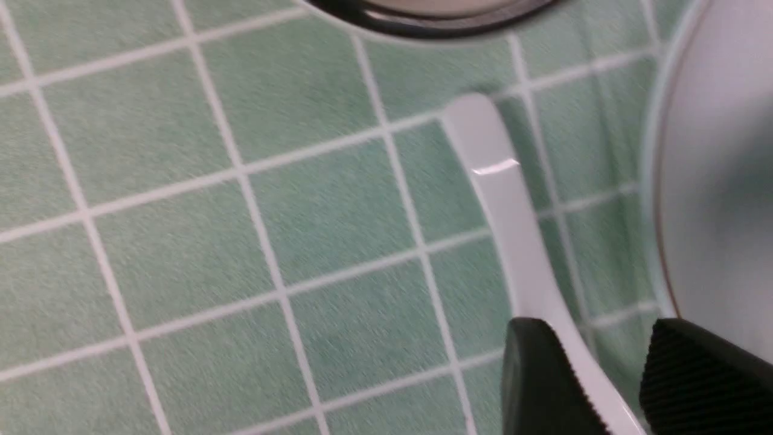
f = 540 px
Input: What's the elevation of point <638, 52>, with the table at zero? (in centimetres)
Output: 0.0 cm.
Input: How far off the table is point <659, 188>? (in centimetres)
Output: 1.6 cm.
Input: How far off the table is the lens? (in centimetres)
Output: 17.0 cm.
